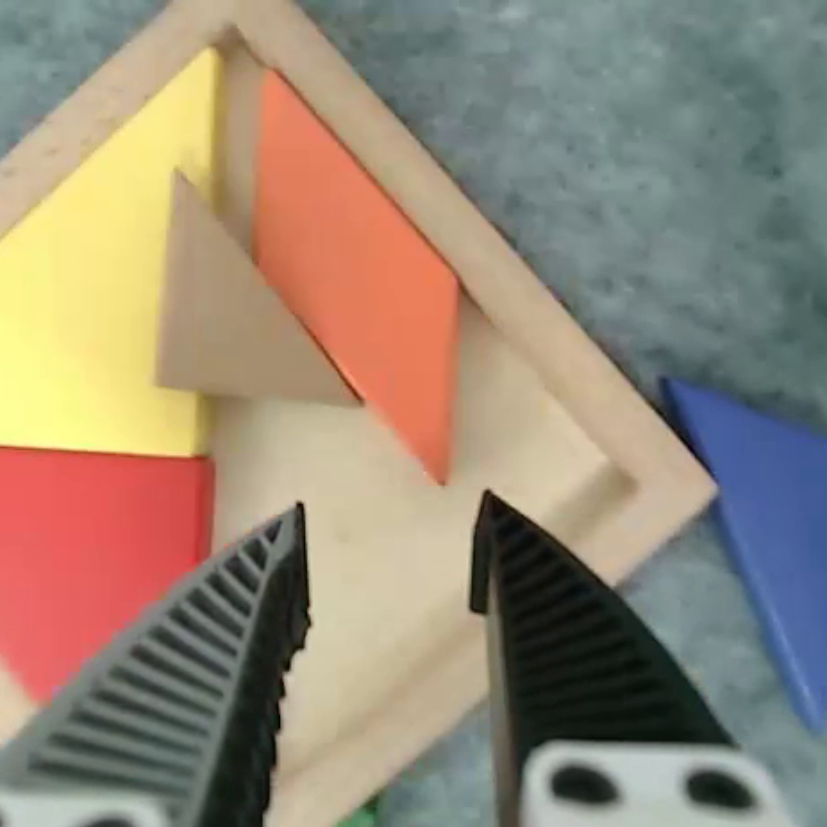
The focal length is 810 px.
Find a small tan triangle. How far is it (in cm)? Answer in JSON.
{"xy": [236, 322], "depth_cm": 13.9}
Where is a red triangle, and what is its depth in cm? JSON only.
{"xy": [22, 538], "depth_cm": 14.1}
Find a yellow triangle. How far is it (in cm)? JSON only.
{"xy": [40, 342], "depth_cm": 14.1}
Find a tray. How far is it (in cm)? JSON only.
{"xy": [556, 358], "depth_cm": 14.3}
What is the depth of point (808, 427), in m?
0.148
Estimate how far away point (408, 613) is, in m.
0.148
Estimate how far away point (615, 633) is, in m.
0.097
